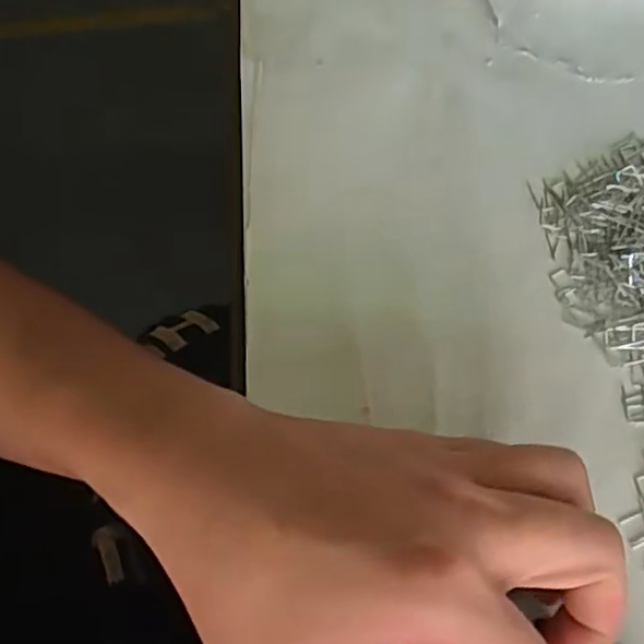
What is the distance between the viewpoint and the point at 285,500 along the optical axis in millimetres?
200

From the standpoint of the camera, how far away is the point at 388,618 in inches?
7.16

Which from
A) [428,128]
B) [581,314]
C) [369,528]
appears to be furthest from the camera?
[428,128]

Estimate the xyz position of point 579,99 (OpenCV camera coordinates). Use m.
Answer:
(0.122, -0.105, 0.319)

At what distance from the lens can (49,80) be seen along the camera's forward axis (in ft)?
4.09

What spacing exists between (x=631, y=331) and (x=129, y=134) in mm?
1189

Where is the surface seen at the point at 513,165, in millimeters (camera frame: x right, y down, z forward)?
(87, -71, 308)

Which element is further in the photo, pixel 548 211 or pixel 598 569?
pixel 548 211

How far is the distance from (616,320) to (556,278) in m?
0.03

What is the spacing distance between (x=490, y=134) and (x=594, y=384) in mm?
122

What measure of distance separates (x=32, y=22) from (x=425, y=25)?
112.4 centimetres

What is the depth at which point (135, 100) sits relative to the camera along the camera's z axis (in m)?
1.27

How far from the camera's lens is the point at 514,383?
0.924 ft

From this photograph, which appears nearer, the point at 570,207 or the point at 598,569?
the point at 598,569

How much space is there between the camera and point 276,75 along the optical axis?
0.33m

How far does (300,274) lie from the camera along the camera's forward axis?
0.987ft

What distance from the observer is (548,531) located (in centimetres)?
20.1

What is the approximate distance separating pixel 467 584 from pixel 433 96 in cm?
22.4

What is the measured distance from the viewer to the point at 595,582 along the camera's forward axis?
0.20m

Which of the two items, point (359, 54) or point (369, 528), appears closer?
point (369, 528)

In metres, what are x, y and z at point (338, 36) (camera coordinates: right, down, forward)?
(0.009, -0.145, 0.347)

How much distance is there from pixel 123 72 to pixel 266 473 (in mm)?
1185

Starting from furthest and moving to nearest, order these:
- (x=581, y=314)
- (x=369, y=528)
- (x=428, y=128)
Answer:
1. (x=428, y=128)
2. (x=581, y=314)
3. (x=369, y=528)
